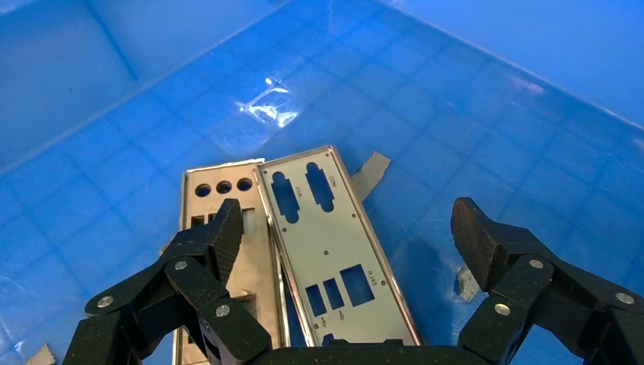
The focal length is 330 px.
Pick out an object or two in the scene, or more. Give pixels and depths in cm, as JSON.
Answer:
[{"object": "tan plate", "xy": [220, 182], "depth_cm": 17.8}, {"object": "silver plate", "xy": [334, 252], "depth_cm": 16.1}]

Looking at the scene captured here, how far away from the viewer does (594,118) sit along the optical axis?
0.696ft

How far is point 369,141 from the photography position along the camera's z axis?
0.662ft

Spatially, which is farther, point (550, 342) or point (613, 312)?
point (550, 342)

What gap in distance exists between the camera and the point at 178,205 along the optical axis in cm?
17.8

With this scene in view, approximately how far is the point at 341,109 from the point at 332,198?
6.8cm

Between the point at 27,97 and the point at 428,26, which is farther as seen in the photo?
the point at 428,26

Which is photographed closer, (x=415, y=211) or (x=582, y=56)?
(x=415, y=211)

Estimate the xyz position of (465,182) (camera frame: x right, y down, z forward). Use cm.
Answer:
(8.1, -0.2, 18.7)

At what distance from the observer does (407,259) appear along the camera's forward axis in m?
0.16

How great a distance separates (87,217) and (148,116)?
72mm

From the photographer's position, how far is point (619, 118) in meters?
0.21

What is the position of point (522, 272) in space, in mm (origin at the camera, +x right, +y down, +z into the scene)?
(59, 25, 97)

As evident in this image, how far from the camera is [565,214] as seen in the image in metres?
0.18

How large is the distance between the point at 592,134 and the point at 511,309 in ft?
0.61

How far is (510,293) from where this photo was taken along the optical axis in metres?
0.09

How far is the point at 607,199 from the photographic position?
0.18 metres

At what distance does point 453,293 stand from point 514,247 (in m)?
0.05
